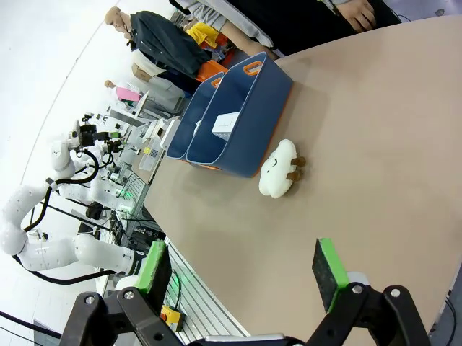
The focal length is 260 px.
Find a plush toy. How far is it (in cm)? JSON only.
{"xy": [279, 172], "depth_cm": 41.7}
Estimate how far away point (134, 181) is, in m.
2.406
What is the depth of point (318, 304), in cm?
30.6
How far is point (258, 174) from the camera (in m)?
0.540
